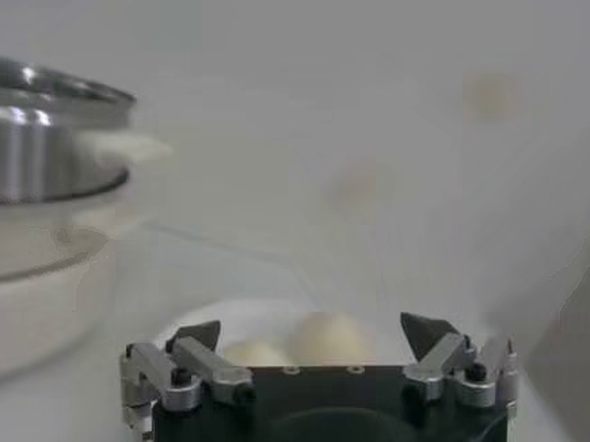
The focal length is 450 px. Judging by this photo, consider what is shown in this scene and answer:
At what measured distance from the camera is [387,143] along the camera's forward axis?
2.076ft

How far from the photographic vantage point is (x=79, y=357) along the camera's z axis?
0.37 m

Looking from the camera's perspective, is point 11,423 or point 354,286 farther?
point 354,286

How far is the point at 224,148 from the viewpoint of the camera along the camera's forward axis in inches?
25.76

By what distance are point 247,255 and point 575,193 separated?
1.582 feet

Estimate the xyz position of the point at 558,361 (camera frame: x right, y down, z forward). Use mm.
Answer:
(366, 195, 618)

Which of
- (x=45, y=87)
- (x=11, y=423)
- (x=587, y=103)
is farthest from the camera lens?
(x=587, y=103)

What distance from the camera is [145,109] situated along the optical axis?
65.0 centimetres

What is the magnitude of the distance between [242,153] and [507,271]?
430 mm

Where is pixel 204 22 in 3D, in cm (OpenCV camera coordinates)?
(-12.6, -27.5, 61.8)

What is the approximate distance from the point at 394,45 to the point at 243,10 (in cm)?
21.0

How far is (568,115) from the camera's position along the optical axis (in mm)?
604

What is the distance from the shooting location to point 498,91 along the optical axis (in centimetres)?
60.4

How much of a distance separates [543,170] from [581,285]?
0.601 ft

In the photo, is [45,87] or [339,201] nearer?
[45,87]

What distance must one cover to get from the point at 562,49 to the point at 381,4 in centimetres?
24.4

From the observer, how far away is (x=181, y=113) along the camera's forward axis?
648mm

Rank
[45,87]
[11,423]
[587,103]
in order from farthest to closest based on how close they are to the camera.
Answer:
[587,103], [45,87], [11,423]

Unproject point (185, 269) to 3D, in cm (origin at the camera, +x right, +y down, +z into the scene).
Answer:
(-15.3, 6.7, 62.2)

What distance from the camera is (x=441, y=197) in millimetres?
645

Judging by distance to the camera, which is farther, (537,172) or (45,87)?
(537,172)

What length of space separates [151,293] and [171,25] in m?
0.37

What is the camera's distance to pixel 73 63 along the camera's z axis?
2.130 feet
